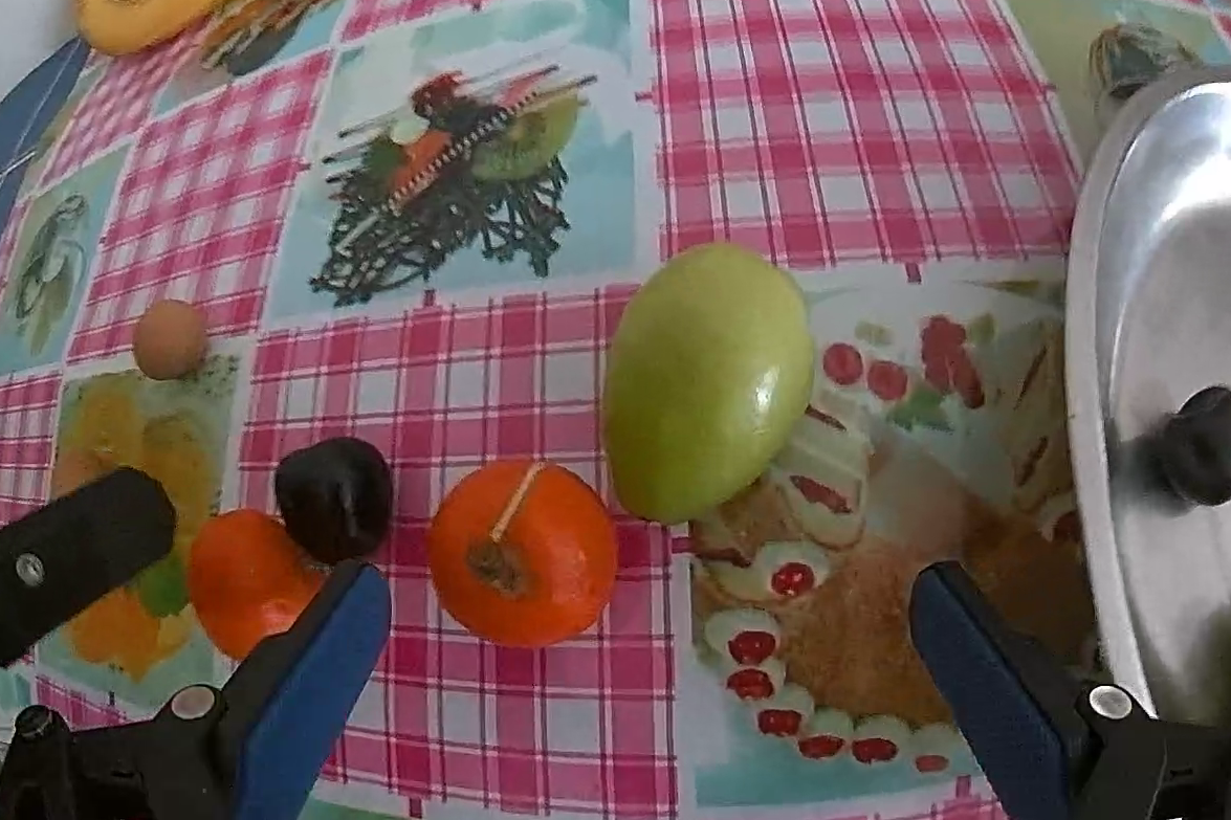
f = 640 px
**Question:** Measured side to side, is the green fruit near (709,353) larger than 20 millimeters? (yes/no)
**Answer:** Yes

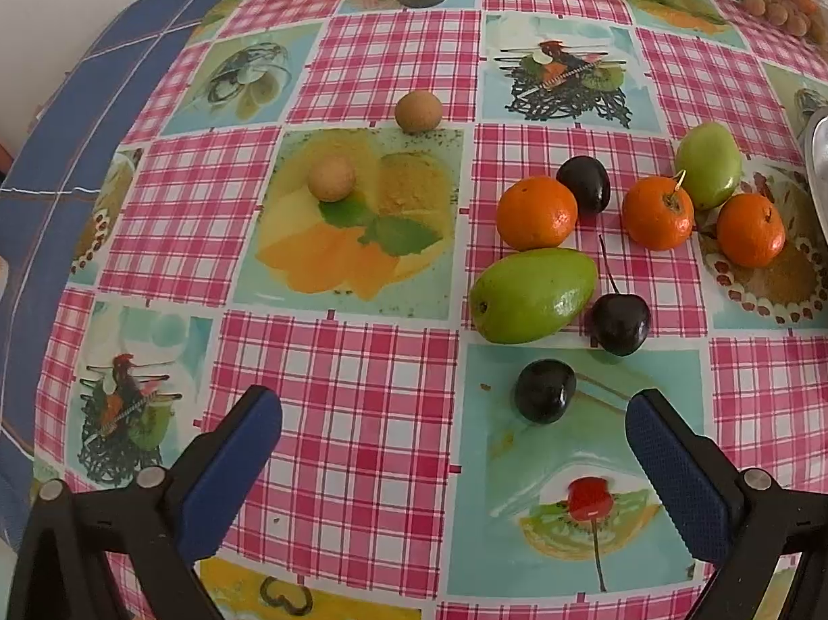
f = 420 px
**Question:** Measured side to side, is the green mango near (531,293) larger than 66 millimeters? (yes/no)
**Answer:** No

